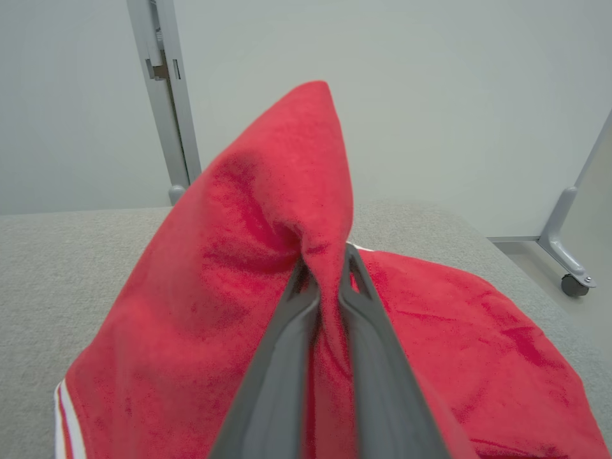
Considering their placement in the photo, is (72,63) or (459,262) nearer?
(459,262)

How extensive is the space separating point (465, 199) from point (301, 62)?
0.560m

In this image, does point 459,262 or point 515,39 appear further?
point 515,39

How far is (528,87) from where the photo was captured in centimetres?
69.3

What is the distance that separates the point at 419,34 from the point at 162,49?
1.638 feet

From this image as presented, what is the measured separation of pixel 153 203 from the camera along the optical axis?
764mm

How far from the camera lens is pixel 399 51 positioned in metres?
0.628

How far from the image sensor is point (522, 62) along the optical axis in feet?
2.165

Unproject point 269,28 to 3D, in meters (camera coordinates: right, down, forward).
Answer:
(-0.069, -0.378, 0.587)

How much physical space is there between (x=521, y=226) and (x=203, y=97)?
94.7 centimetres

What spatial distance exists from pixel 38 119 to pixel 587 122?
1.263m

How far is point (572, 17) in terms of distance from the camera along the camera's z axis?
2.017 ft

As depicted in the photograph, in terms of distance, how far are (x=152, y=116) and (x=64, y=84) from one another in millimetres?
163

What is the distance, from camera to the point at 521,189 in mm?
853

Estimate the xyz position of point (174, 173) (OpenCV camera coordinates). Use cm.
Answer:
(-30.2, -12.8, 73.4)

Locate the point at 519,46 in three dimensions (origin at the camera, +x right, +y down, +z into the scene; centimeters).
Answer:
(45.8, -39.2, 64.2)

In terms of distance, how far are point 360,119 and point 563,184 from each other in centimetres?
64.3

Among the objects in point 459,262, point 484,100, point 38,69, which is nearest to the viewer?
point 459,262

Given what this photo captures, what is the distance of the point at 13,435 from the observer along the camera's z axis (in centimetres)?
18.2

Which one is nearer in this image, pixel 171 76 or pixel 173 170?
pixel 171 76

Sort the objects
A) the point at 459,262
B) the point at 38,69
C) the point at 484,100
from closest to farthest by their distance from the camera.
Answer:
the point at 459,262 < the point at 38,69 < the point at 484,100

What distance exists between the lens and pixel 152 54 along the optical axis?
0.599 metres

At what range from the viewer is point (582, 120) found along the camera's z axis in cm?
75.1
